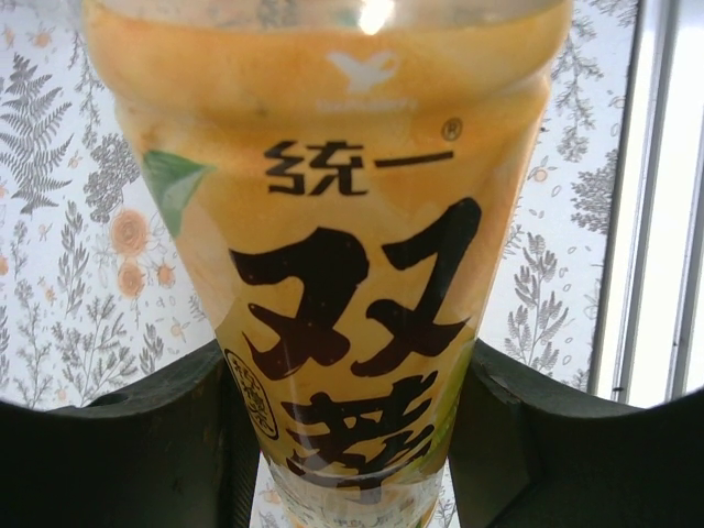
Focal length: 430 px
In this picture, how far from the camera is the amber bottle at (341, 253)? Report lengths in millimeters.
58 millimeters.
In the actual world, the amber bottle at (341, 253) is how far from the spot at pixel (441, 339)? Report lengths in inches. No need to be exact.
1 inch.
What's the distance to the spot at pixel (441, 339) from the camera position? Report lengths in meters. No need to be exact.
0.07 meters.
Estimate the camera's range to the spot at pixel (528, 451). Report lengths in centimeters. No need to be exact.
7 centimeters.
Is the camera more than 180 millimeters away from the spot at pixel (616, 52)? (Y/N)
Y.
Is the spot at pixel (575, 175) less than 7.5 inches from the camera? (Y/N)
N.
